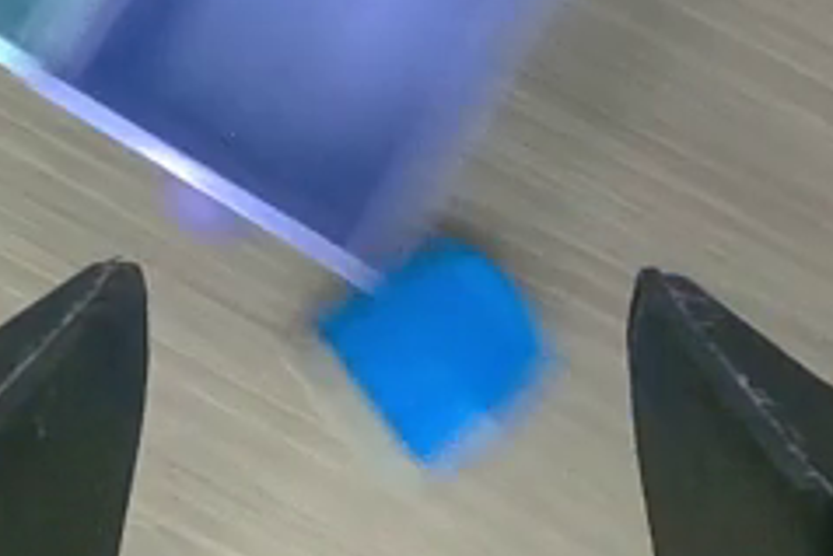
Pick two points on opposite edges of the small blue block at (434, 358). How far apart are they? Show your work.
Actual span ≈ 4.2 cm
Opposite edges: (373, 403), (523, 293)
Span in the image = √((523 - 373)² + (403 - 293)²) = 186 px
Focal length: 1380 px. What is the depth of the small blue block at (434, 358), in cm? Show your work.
Depth = focal length · actual span / span in the image = 1380 · 4.2 / 186 = 31.2 cm
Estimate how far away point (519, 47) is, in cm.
33.8
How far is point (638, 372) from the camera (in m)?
0.144
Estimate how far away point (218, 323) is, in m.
0.333
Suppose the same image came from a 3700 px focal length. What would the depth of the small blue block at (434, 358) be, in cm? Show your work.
Depth = focal length · actual span / span in the image = 3700 · 4.2 / 186 = 83.5 cm
